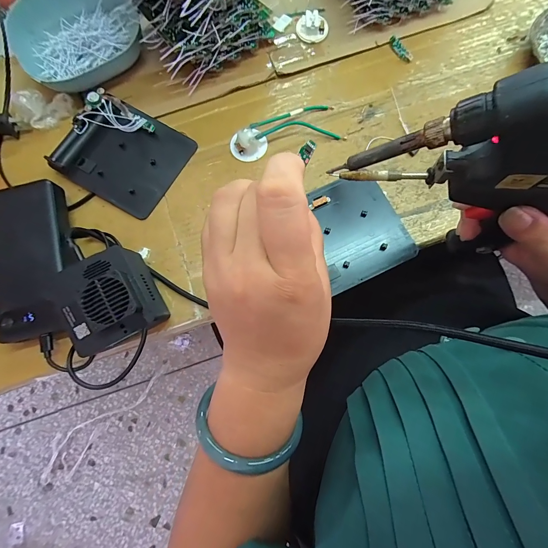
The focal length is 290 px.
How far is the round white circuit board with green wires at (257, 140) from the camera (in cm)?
33.5
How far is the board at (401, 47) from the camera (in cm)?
36.8
